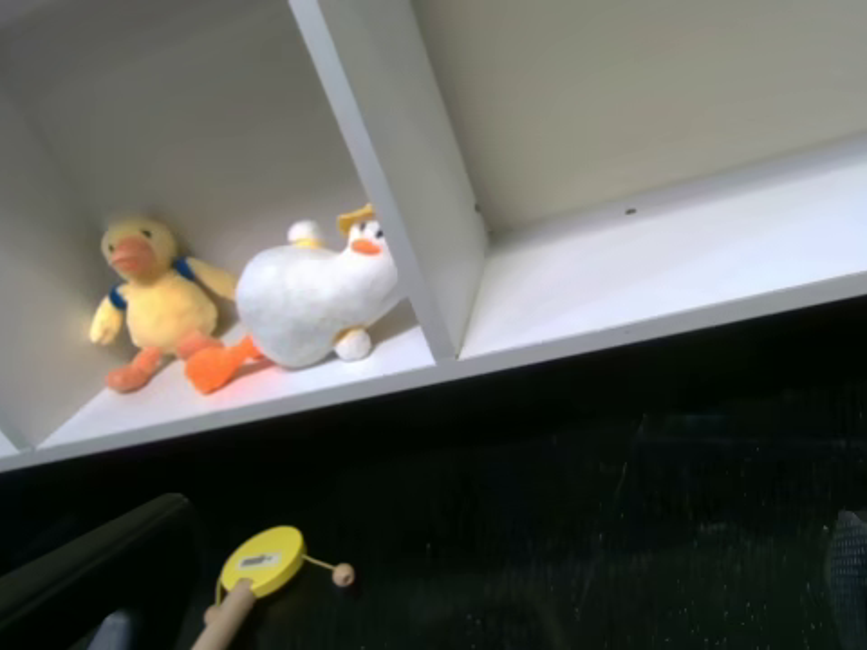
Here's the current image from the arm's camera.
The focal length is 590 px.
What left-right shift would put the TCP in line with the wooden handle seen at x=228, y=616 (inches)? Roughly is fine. left 5 inches
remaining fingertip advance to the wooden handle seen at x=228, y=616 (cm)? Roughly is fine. 13 centimeters
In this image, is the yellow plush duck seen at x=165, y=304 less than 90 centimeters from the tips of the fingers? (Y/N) Y
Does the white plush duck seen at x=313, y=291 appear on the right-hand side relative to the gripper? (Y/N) N
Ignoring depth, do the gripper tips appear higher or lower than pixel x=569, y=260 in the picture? lower
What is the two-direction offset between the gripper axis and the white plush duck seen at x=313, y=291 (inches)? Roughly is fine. left 4 inches, down 3 inches
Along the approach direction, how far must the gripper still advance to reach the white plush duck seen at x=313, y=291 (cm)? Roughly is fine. 24 centimeters
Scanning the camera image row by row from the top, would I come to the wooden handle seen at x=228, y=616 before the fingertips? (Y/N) N
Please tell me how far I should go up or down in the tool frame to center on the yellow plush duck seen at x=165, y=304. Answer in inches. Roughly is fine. down 5 inches
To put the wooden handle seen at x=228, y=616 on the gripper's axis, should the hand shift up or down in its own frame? down
